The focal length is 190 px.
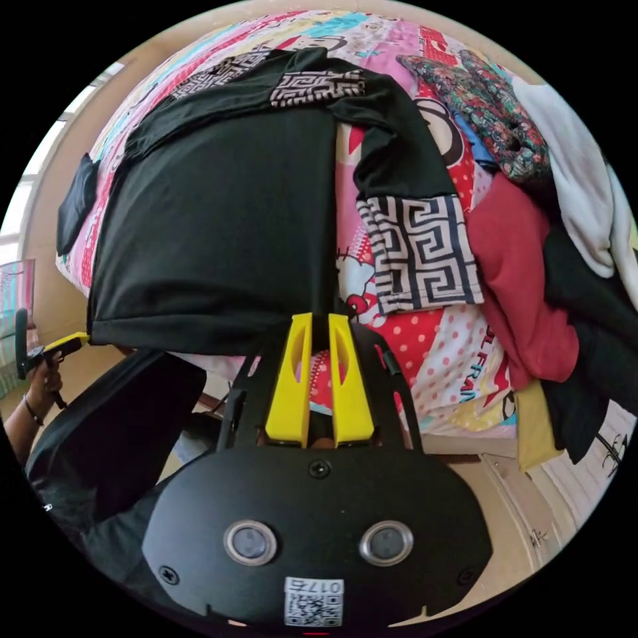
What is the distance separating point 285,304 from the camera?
17.0cm

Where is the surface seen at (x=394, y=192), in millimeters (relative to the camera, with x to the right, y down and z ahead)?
(72, -129, 145)

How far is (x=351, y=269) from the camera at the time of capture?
0.553ft

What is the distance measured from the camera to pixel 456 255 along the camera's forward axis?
131 mm

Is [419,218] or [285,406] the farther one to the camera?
[419,218]

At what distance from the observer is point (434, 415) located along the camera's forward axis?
0.190 meters

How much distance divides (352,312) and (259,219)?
12.8 cm

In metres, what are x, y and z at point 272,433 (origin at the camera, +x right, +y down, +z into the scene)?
(-0.017, 0.038, 0.058)

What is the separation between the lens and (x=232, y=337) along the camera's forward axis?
177 mm

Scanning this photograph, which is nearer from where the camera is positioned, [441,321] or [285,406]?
[285,406]

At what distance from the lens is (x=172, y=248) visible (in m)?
0.163

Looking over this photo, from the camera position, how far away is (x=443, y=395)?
0.178 meters

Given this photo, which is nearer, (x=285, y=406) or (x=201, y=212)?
(x=285, y=406)

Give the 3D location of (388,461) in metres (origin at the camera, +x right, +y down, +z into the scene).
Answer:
(0.021, 0.041, 0.045)

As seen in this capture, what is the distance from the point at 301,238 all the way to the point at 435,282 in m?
0.132

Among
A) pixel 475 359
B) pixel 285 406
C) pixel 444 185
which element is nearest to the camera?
pixel 285 406

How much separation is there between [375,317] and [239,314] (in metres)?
0.134

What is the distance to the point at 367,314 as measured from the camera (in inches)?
6.75

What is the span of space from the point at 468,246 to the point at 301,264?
15.0cm

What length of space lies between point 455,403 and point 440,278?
145 millimetres

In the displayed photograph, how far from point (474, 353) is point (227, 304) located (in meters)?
0.277

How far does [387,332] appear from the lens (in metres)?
0.171

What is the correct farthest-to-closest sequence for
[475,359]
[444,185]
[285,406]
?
[475,359], [444,185], [285,406]
